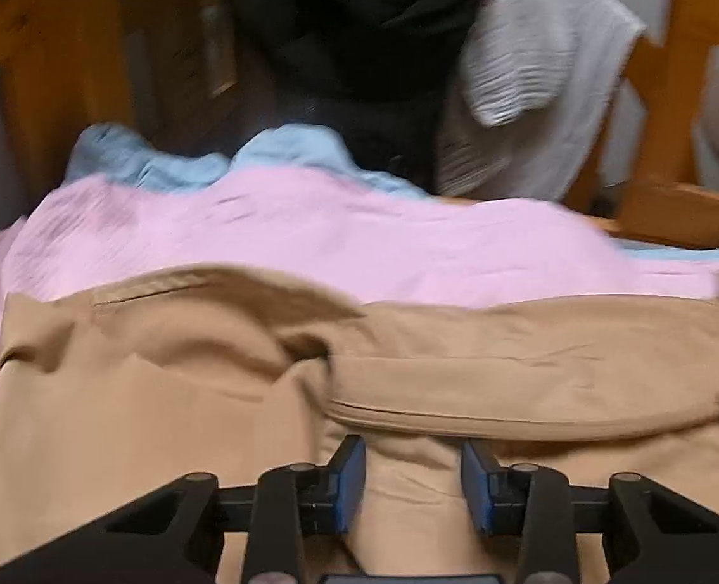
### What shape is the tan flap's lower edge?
It is a long, gently curving edge.

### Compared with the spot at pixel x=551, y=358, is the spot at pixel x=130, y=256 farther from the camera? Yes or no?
Yes

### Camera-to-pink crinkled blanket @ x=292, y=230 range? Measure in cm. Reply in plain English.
Measured from the camera, the pink crinkled blanket @ x=292, y=230 is 27.8 centimetres away.

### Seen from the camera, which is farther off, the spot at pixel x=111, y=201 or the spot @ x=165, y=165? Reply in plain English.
From the camera's viewpoint, the farther of the spot at pixel x=111, y=201 and the spot @ x=165, y=165 is the spot @ x=165, y=165.

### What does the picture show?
A gripper with two black and blue fingers is over a tan cloth item, with pink and light blue fabric behind it and wooden furniture in the background.

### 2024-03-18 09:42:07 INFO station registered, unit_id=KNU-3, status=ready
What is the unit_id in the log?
KNU-3

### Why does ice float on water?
Ice is less dense than liquid water.

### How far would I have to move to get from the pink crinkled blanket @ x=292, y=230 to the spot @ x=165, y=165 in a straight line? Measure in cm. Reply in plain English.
The 3D distance between the pink crinkled blanket @ x=292, y=230 and the spot @ x=165, y=165 comes to 17.8 centimetres.

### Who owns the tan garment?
Can't tell from the photo.

